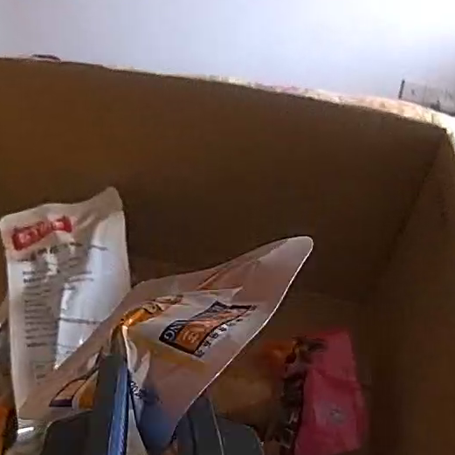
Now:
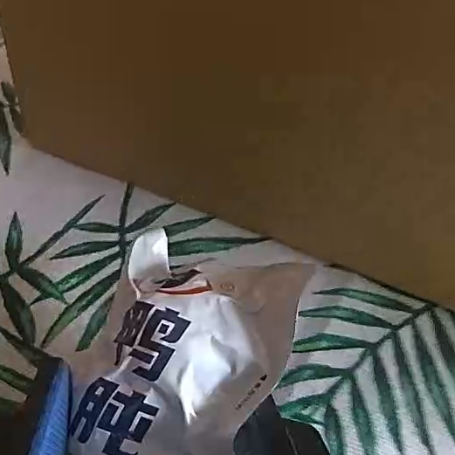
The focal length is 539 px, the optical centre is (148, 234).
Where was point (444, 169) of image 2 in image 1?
out of view
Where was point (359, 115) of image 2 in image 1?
out of view
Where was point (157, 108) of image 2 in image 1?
out of view
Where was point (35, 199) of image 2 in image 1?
out of view
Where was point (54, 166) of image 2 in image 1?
out of view
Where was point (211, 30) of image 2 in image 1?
out of view
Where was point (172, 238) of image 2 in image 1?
out of view
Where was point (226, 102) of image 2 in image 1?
out of view
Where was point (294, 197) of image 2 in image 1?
out of view
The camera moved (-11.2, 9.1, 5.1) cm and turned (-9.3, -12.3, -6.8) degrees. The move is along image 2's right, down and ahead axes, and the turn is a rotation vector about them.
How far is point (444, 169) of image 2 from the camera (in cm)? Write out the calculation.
In image 1: out of view, so can't triangulate
Depth by eye ≈ 11.9 cm
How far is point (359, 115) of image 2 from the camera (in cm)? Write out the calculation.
In image 1: out of view, so can't triangulate
Depth by eye ≈ 12.4 cm
